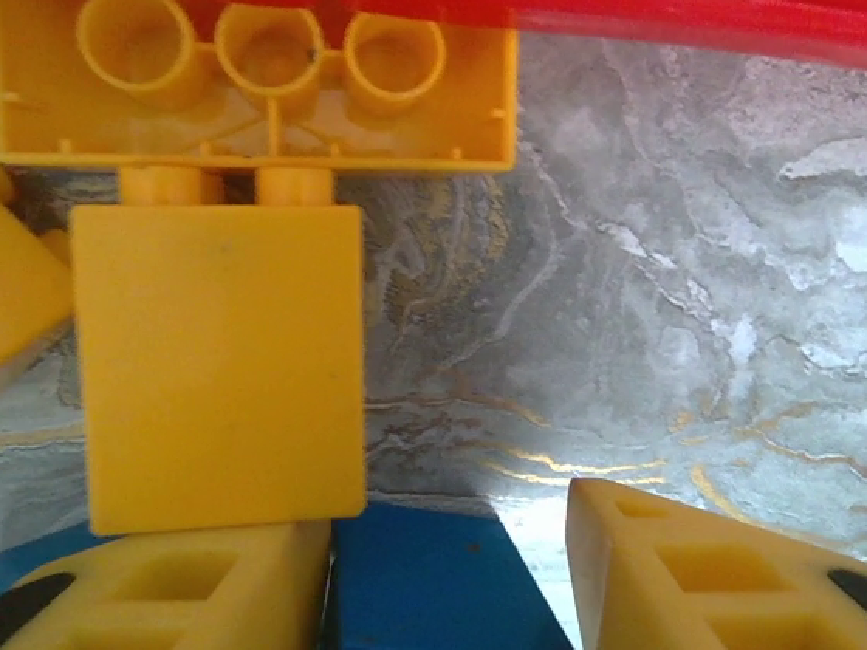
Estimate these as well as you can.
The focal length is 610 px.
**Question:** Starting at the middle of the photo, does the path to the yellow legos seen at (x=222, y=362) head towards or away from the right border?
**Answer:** away from

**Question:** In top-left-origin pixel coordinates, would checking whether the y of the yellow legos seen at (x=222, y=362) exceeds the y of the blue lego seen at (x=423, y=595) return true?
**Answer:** no

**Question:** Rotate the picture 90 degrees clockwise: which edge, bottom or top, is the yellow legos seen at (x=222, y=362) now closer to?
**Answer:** top

